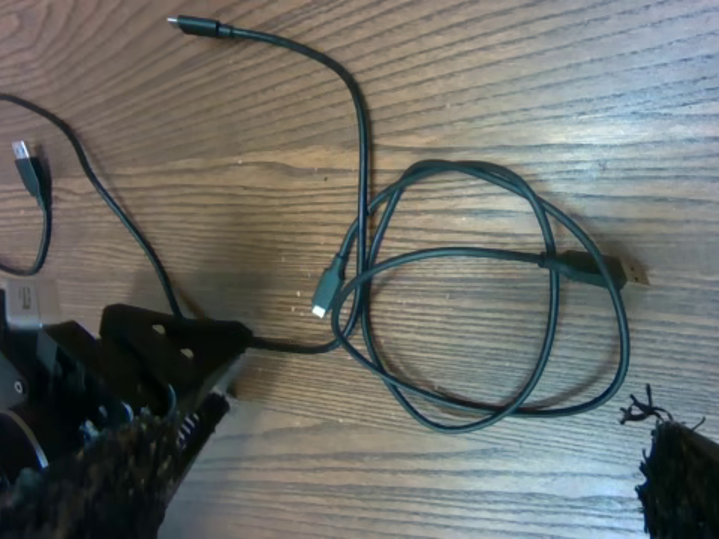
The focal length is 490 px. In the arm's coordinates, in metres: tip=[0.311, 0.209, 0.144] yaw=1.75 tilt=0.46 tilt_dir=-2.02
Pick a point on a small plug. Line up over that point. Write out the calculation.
Small plug: pixel (331, 279)
Where the gripper would land: (535, 293)
Gap right in the picture: about -0.112 m
Gap up in the picture: about -0.001 m
Picture right, in the arm's axes = (cos(yaw), sin(yaw)) = (cos(1.75), sin(1.75)) = (-0.178, 0.984)
Picture up, in the arm's axes = (-sin(yaw), cos(yaw)) = (-0.984, -0.178)
Move = gap right * picture right + gap up * picture up = -0.112 * (-0.178, 0.984) + (-0.001) * (-0.984, -0.178) = (0.021, -0.110) m
Target = tip + move = (0.311, 0.209) + (0.021, -0.110) = (0.332, 0.099) m
Distance to move = sqrt(0.021^2 + (-0.110)^2) = 0.112 m
Lined up before the move (within 0.02 m)? 0.112 >= 0.02, so no
